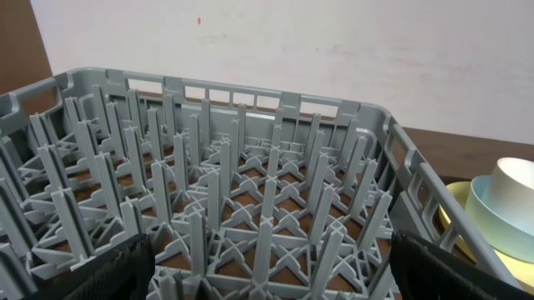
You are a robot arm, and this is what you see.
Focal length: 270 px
The axial distance from the jaws to the light blue bowl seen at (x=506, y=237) is 6.1 in.
The light blue bowl lies to the gripper's right.
